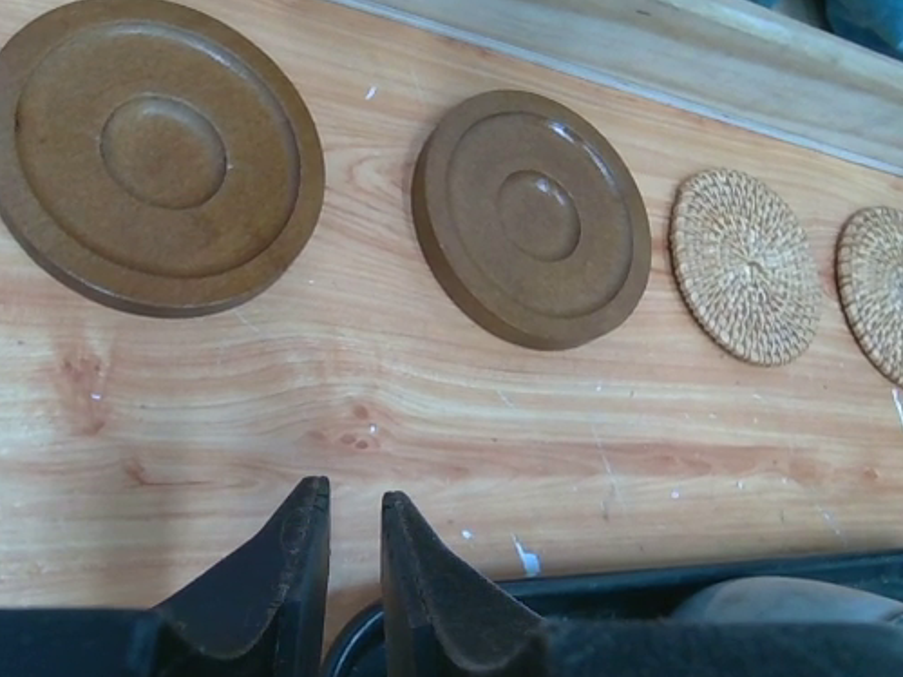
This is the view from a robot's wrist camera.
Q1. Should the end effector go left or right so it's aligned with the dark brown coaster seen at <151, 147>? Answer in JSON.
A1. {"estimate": "left"}

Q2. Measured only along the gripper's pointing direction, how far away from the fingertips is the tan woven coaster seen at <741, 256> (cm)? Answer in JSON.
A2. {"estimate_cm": 19.4}

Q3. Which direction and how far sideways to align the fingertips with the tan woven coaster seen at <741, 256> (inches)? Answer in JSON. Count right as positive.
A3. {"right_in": 7.0}

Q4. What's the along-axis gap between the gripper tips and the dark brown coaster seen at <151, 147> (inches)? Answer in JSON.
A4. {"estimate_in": 5.2}

